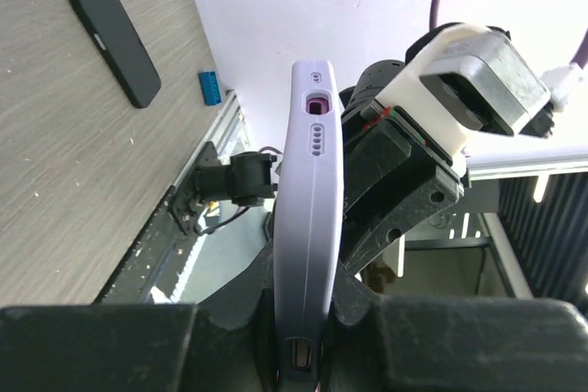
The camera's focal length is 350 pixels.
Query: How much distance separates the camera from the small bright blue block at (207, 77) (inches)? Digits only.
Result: 26.7
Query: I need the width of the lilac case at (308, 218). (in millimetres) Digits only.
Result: 13
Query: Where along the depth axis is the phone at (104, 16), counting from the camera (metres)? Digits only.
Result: 0.421
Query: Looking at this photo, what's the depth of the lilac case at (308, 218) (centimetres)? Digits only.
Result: 7.0
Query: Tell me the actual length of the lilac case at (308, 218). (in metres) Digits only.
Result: 0.076
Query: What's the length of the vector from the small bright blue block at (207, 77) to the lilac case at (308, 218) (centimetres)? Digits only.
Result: 67.7
